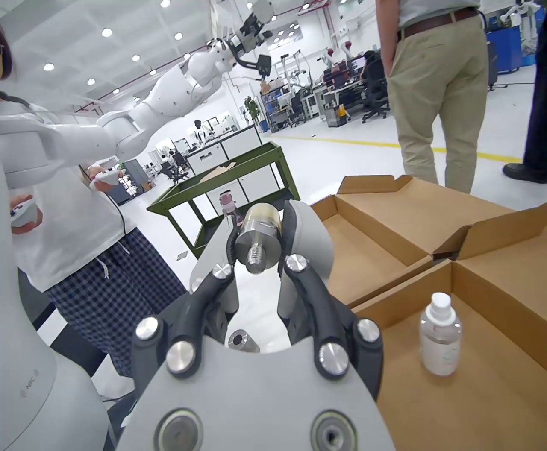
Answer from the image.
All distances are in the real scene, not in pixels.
As the crow flies, the point at x=233, y=60 to the point at x=162, y=408 is 777 mm.
As the crow flies, the point at x=413, y=243 to the point at x=398, y=411 is 233 mm.
As the crow flies, the point at x=399, y=147 to the point at x=349, y=397 is 2756 mm.
The camera's distance to the point at x=413, y=243 comes out to 324 mm.
The depth of the point at x=398, y=411 is 220 mm.
The point at x=349, y=397 lies at roughly 49 mm from the camera.
The camera is separated from the point at x=233, y=60 by 607 mm.
